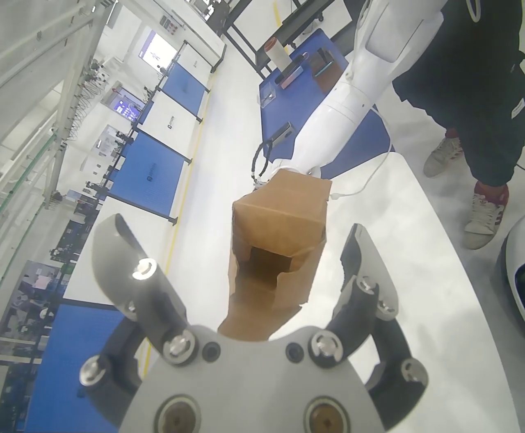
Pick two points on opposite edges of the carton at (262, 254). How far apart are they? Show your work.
Real size: about 7.7 cm
Edges: (231, 251), (319, 261)
Apparent size = sqrt((319 - 231)^2 + (261 - 251)^2) = 89 px
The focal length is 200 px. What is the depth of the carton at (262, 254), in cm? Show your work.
Distance from the camera = focal length * real size / apparent size = 200 * 7.7 / 89 = 17.3 cm
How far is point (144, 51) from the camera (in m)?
5.02
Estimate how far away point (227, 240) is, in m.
2.17
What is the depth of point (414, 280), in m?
0.43
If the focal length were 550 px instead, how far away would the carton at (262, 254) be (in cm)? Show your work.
Distance from the camera = focal length * real size / apparent size = 550 * 7.7 / 89 = 47.6 cm
